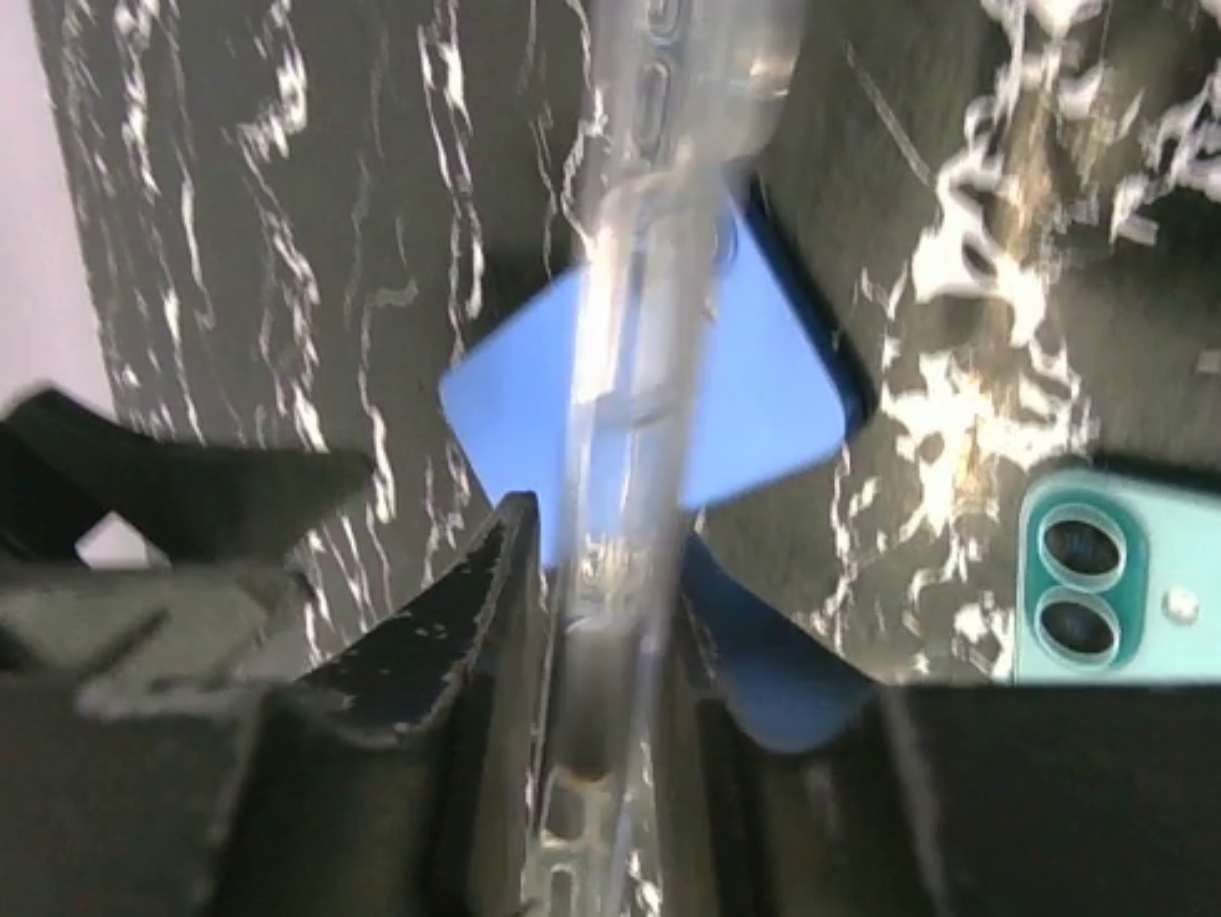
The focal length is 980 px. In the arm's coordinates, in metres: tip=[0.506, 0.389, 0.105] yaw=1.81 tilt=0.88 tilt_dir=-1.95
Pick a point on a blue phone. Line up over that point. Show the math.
Blue phone: pixel (781, 392)
Going straight down, the gripper lands at: (887, 354)
Offset right in the picture ≈ -0.021 m
Offset up in the picture ≈ -0.013 m
Picture right, in the arm's axes = (cos(yaw), sin(yaw)) = (cos(1.81), sin(1.81)) = (-0.237, 0.972)
Picture up, in the arm's axes = (-sin(yaw), cos(yaw)) = (-0.972, -0.237)
Move = offset right × picture right + offset up × picture up = -0.021 × (-0.237, 0.972) + (-0.013) × (-0.972, -0.237) = (0.018, -0.017) m
New position = tip + move = (0.506, 0.389) + (0.018, -0.017) = (0.524, 0.372) m
Length of the move = √(0.018² + (-0.017)²) = 0.025 m
Lined up before moving (within 0.02 m)? 0.025 ≥ 0.02, so no
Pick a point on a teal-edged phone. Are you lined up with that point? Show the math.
Teal-edged phone: pixel (1152, 584)
Going straight down, the gripper lands at: (887, 354)
Offset right in the picture ≈ 0.061 m
Offset up in the picture ≈ -0.026 m
Picture right, in the arm's axes = (cos(yaw), sin(yaw)) = (cos(1.81), sin(1.81)) = (-0.237, 0.972)
Picture up, in the arm's axes = (-sin(yaw), cos(yaw)) = (-0.972, -0.237)
Move = offset right × picture right + offset up × picture up = 0.061 × (-0.237, 0.972) + (-0.026) × (-0.972, -0.237) = (0.011, 0.065) m
New position = tip + move = (0.506, 0.389) + (0.011, 0.065) = (0.517, 0.454) m
Length of the move = √(0.011² + 0.065²) = 0.066 m
Lined up (within 0.02 m)? 0.066 ≥ 0.02, so no
